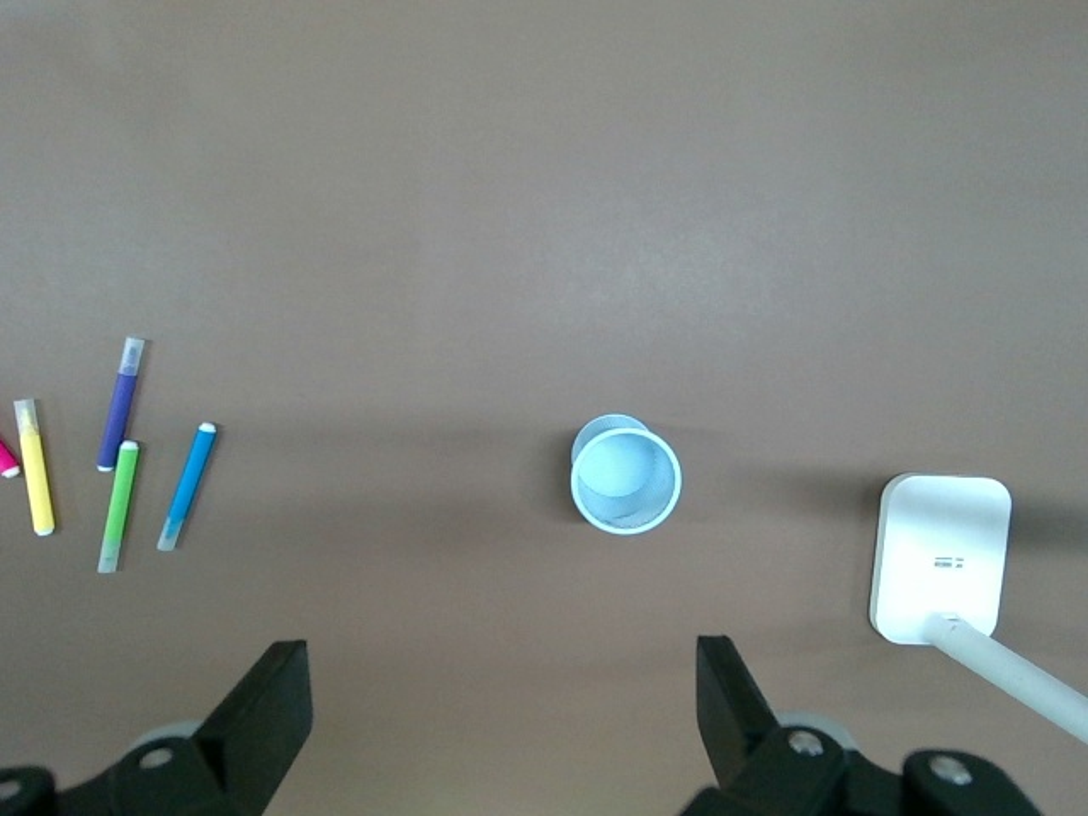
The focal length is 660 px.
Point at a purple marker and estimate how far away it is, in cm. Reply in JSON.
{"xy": [133, 347], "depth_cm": 61.7}
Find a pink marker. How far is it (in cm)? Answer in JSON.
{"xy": [9, 468], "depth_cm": 63.2}
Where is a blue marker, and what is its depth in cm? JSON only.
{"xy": [206, 434], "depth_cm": 62.1}
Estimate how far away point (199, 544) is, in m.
0.644
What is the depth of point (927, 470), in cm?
63.4
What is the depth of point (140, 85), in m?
0.596
